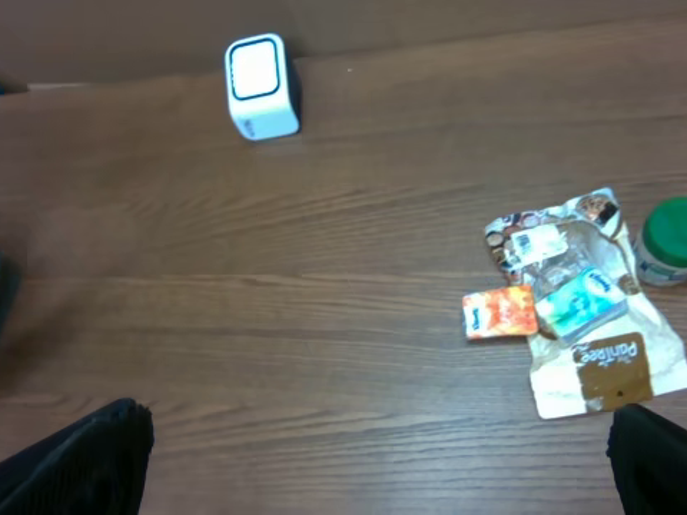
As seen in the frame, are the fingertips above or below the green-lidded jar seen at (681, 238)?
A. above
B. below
B

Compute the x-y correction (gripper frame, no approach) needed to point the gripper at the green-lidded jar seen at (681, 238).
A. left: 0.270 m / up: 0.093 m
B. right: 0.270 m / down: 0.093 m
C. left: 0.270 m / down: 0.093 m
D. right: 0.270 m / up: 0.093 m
B

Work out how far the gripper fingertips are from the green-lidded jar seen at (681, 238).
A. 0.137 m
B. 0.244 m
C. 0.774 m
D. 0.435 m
D

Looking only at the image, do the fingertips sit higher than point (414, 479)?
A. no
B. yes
B

